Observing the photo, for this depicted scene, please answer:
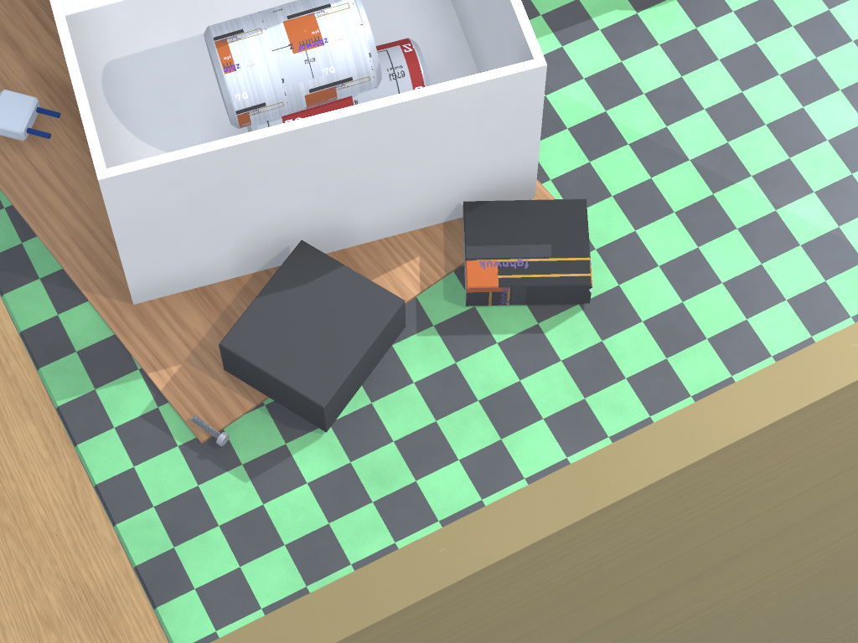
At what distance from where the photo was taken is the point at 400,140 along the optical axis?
133.3cm

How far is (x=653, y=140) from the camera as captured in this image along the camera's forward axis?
1483 mm

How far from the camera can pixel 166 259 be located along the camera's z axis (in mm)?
1376

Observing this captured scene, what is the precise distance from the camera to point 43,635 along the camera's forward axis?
1.98 metres

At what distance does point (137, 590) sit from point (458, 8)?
0.77 m

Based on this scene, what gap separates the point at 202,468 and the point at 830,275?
0.47m

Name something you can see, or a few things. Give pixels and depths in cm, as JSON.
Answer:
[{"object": "can", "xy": [292, 59], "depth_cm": 136.3}, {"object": "box", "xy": [526, 252], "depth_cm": 140.3}]

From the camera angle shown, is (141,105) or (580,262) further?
(141,105)

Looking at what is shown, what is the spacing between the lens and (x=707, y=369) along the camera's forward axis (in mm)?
1396

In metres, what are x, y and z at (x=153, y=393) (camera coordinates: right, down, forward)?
(-0.191, 0.050, 1.388)

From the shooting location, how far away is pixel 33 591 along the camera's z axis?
2003 mm

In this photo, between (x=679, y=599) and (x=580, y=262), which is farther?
(x=580, y=262)

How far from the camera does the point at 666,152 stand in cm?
147.8

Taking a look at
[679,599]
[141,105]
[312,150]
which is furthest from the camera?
[141,105]

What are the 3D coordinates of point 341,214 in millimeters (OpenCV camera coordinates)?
(-61, -75, 1395)

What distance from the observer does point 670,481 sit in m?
0.72

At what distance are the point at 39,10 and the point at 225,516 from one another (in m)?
0.45

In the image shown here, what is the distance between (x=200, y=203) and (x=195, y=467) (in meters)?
0.18
